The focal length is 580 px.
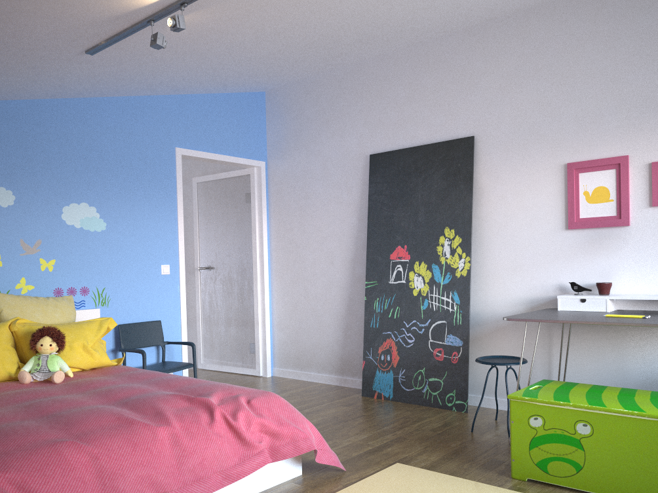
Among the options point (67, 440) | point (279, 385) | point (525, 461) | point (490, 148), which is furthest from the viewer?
point (279, 385)

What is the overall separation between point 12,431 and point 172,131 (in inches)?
128

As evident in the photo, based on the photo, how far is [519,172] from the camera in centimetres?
412

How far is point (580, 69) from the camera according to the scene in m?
3.87

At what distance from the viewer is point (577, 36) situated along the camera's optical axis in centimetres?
388

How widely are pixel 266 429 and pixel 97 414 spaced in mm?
753

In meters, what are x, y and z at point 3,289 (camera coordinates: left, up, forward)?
(2.19, -0.29, 3.91)

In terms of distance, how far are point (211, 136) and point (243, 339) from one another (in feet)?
6.63

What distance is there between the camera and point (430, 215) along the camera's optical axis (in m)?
4.49

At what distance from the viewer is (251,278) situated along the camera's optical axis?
5787 mm

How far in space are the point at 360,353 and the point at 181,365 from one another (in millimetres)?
1519

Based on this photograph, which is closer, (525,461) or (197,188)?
(525,461)

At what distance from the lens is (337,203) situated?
5215 millimetres

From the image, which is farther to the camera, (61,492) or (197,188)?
(197,188)

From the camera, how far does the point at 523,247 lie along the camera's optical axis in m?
4.09

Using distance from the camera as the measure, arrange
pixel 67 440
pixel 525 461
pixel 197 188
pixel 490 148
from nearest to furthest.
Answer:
pixel 67 440, pixel 525 461, pixel 490 148, pixel 197 188

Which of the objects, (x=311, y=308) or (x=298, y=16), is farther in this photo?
(x=311, y=308)

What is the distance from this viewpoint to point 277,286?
5.71 metres

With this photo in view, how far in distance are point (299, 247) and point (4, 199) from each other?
2.50 m

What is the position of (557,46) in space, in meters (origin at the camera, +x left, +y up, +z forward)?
(-1.53, 1.34, 3.97)

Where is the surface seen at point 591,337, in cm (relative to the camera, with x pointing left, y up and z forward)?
(-172, -60, 378)

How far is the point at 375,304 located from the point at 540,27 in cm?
234

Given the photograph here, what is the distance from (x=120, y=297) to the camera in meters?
4.55
